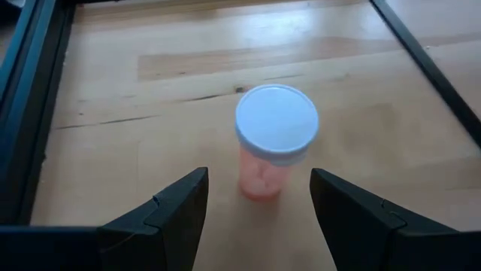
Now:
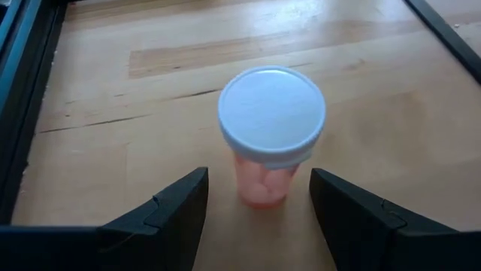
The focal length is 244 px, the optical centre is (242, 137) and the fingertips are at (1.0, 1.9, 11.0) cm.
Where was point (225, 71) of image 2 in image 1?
[228, 78]
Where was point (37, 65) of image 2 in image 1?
[51, 66]
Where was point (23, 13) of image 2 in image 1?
[37, 15]
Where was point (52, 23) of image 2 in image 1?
[63, 25]
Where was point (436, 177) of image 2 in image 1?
[406, 176]
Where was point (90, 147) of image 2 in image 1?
[103, 143]
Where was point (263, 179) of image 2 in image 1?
[262, 174]
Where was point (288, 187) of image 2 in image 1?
[283, 181]
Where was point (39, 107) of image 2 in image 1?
[53, 105]
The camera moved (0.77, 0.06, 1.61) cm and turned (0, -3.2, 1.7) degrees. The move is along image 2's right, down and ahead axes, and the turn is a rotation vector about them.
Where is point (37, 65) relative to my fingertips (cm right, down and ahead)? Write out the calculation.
Match in image 1: (51, 66)
Lens distortion: small
Without the rotation = (51, 66) rotated by (0, 3.2, -1.7) degrees = (70, 74)
Parallax in x = 70 - 37 = 33 px
Pixels from centre = 70 - 242 = -172 px
Depth = (focal length · move right - pixels from centre · move ahead) / parallax = (244 · 0.77 - (-172) · 1.61) / 33 = (187.88 - (-276.92)) / 33 = 464.8 / 33 = 14.1 cm
Right of the camera ≈ -12.0 cm
Down from the camera ≈ -4.2 cm
From the fingertips = (right, down, depth) - fingertips = (-12.0, -4.2, 14.1) - (1.0, 1.9, 11.0) = (-13.0, -6.1, 3.1) cm
Between the fingers? no
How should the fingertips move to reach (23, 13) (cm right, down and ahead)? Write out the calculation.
Match in image 1: (37, 15)
Lens distortion: small
Without the rotation = (37, 15) rotated by (0, 3.2, -1.7) degrees = (56, 26)
Parallax in x = 56 - 23 = 33 px
Pixels from centre = 56 - 242 = -186 px
Depth = (focal length · move right - pixels from centre · move ahead) / parallax = (244 · 0.77 - (-186) · 1.61) / 33 = (187.88 - (-299.46)) / 33 = 487.34 / 33 = 14.8 cm
Right of the camera = (x - centre x) · depth / focal length = (23 - 242) · 14.8 / 244 = -13.3 cm
Down from the camera = (y - centre y) · depth / focal length = (13 - 137) · 14.8 / 244 = -7.5 cm
From the fingertips = (right, down, depth) - fingertips = (-13.3, -7.5, 14.8) - (1.0, 1.9, 11.0) = (-14.3, -9.4, 3.8) cm
Between the fingers? no
